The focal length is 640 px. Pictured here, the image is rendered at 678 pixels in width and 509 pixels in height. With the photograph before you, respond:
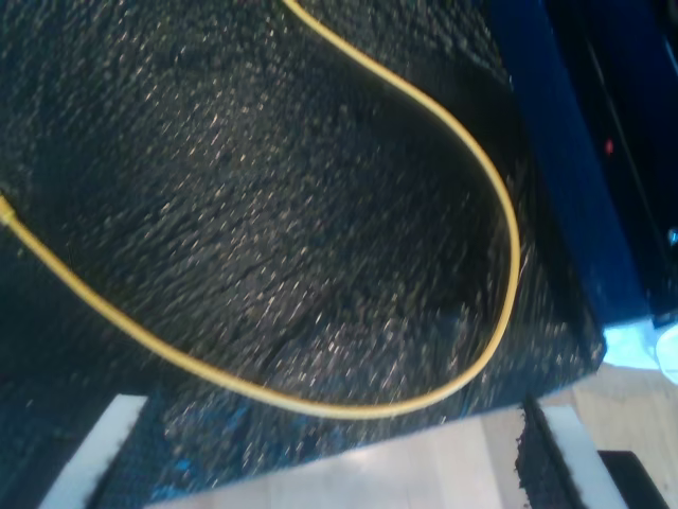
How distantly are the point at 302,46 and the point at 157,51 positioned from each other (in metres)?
0.116

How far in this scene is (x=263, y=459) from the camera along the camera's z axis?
435 millimetres

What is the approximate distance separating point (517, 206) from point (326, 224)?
0.151 meters

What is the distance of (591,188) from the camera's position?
0.518m

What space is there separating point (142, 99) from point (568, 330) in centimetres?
36.9

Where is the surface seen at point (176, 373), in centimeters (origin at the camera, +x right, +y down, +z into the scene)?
(-11.6, 8.3, 44.2)

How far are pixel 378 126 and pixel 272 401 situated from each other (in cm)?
23.0

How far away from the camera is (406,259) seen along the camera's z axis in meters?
0.484

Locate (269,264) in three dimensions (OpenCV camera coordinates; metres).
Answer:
(-0.057, 0.009, 0.472)

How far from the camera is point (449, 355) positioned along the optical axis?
46.4 centimetres

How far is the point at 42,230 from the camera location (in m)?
0.465

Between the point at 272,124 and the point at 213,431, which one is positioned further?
the point at 272,124

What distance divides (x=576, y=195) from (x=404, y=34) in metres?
0.195

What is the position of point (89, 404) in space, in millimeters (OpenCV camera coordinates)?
(-170, 101, 431)

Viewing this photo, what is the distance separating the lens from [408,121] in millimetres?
520

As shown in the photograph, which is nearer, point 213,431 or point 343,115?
point 213,431

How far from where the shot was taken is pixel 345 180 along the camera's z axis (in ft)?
1.639

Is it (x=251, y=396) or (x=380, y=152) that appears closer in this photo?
(x=251, y=396)

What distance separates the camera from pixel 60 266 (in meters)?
0.453

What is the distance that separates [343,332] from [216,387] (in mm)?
96

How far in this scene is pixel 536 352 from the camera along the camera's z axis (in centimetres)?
47.4
